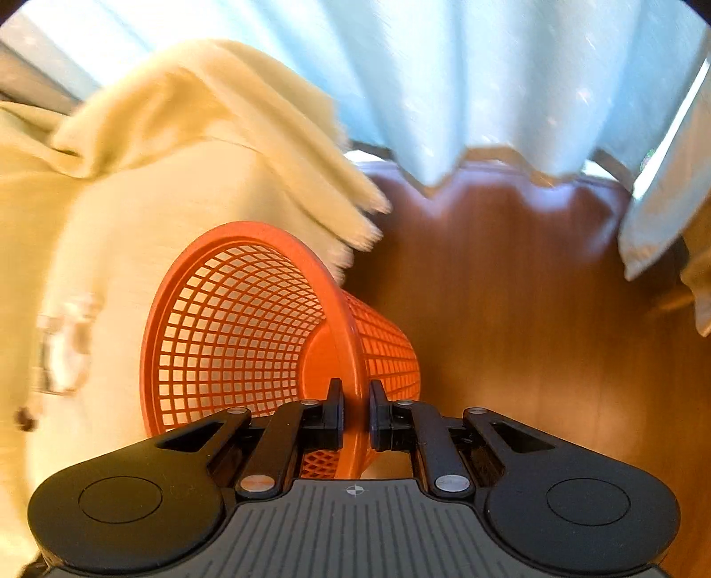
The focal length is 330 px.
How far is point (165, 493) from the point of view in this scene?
0.040m

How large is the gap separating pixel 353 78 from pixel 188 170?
0.333m

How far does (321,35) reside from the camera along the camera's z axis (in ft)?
1.315

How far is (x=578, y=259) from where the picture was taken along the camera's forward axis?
584 mm

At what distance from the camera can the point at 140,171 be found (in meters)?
0.446

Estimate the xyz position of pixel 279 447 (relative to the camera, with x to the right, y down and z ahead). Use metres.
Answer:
(-0.015, 0.037, 0.062)

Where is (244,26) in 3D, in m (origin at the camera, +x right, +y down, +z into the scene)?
(-0.186, -0.461, 0.394)

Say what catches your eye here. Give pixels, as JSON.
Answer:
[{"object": "orange basket", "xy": [249, 329]}]

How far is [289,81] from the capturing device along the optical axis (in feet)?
1.352

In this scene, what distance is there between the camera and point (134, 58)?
366 millimetres

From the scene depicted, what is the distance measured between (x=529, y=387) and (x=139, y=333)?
707 millimetres

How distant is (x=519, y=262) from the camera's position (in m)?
0.628

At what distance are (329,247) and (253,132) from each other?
0.852 ft

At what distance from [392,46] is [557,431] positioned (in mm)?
767

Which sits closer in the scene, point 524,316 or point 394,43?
point 394,43

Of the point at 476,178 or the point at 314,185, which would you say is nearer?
the point at 314,185

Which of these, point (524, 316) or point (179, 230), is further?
point (524, 316)

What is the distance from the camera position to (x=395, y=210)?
2.479ft
